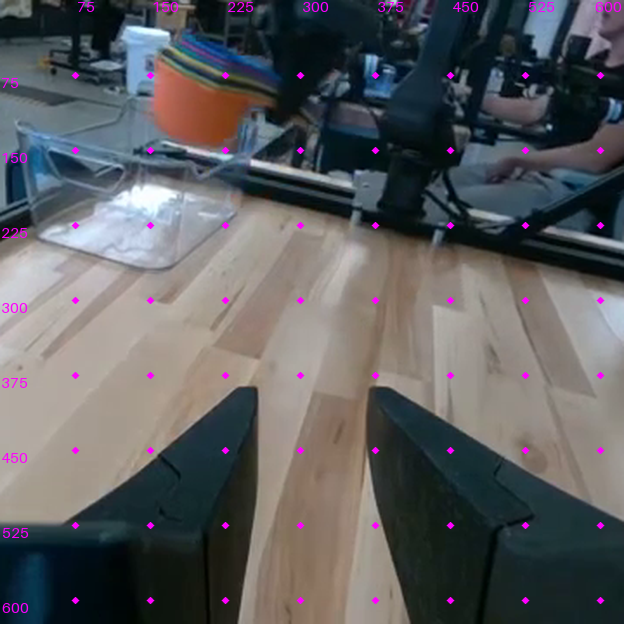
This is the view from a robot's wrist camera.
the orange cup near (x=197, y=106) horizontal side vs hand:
left
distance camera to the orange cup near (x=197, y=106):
424 mm
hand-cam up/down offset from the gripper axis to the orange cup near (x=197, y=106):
up 60 mm
